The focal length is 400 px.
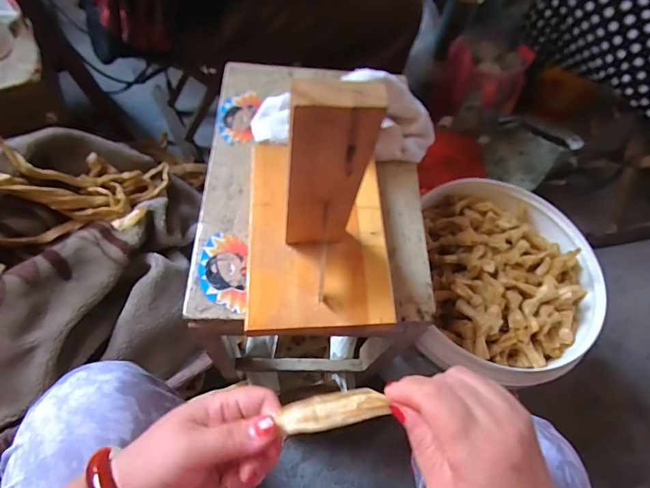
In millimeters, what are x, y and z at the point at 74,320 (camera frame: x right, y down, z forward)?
(-372, 114, 593)

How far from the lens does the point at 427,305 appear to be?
411 millimetres

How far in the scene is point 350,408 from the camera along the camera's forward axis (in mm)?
270

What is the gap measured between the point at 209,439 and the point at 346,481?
1.804 feet

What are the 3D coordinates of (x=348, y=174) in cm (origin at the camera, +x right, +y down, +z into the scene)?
(1.7, -5.1, 29.5)

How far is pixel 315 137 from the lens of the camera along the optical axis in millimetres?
254

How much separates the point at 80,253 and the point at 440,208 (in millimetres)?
577

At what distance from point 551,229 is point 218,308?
0.522 metres

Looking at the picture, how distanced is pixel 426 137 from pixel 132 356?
21.18 inches

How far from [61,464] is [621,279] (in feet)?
3.865

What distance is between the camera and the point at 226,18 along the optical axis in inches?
25.46

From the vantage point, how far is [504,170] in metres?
0.925

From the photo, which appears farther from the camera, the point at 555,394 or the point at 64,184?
the point at 555,394

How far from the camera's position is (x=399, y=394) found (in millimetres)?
255

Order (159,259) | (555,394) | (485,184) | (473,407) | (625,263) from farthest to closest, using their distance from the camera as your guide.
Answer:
(625,263) → (555,394) → (159,259) → (485,184) → (473,407)

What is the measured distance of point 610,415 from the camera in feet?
2.581

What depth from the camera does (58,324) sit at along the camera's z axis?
0.573 m

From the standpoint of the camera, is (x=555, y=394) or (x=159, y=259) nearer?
(x=159, y=259)

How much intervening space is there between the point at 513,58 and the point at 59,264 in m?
1.045

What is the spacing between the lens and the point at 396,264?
43.2 centimetres

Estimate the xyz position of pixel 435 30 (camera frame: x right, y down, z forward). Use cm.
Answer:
(29.2, -56.1, 105.0)

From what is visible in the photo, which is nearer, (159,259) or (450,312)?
(450,312)

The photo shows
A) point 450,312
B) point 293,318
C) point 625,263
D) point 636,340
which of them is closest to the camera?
point 293,318
